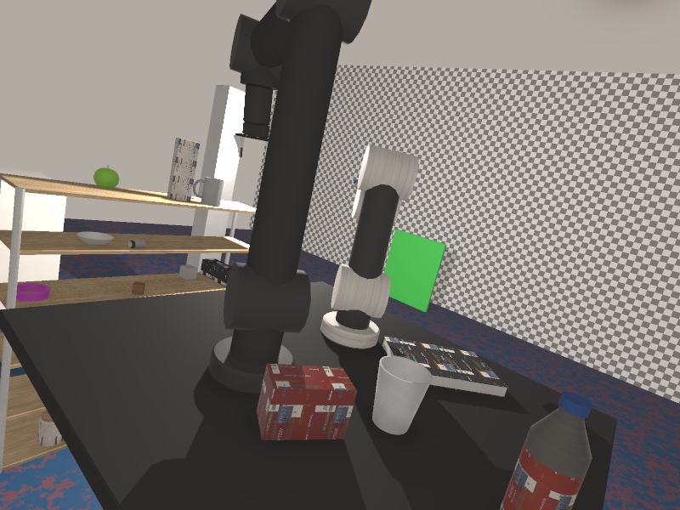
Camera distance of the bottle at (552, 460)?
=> Roughly 420 millimeters from the viewpoint.
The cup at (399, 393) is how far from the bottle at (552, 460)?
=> It comes to 212 millimeters.
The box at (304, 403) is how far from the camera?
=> About 522 millimeters.
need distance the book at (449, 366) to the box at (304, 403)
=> Close to 431 millimeters.
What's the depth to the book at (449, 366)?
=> Its depth is about 841 millimeters.
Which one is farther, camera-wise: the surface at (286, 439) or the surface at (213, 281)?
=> The surface at (213, 281) is the farther one.
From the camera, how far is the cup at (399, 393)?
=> 576 millimeters.
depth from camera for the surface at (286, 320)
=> Approximately 621 millimeters.
